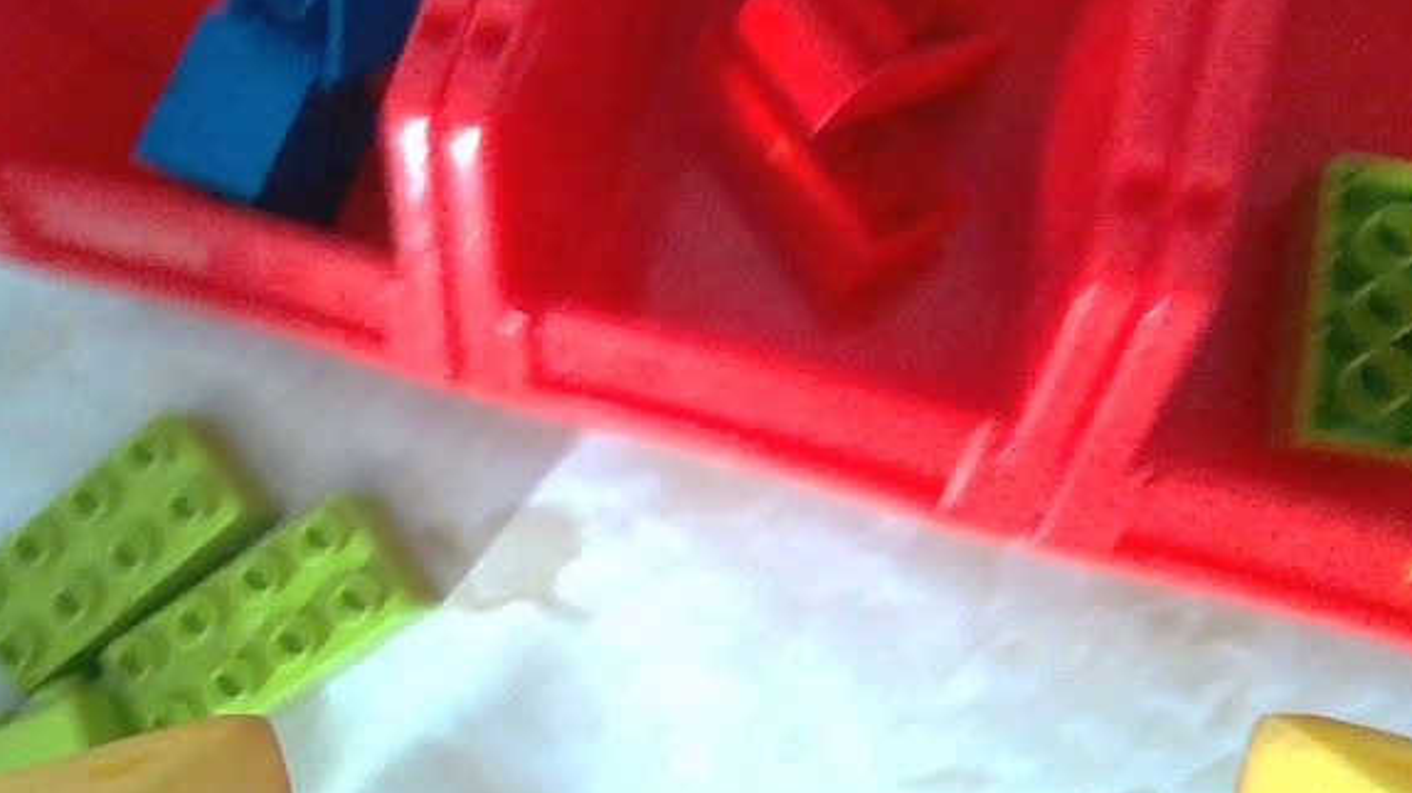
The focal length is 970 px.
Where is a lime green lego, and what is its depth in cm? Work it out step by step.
Position in the image: (163, 511)
Opposite edges: (61, 495), (154, 609)
Apparent size = √((154 − 61)² + (609 − 495)²) = 147 px
Real size ≈ 3.3 cm
Distance from the camera = focal length × real size / apparent size = 970 × 3.3 / 147 = 21.8 cm
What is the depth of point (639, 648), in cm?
22.5
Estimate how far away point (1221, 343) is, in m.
0.23
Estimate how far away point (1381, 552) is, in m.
0.18
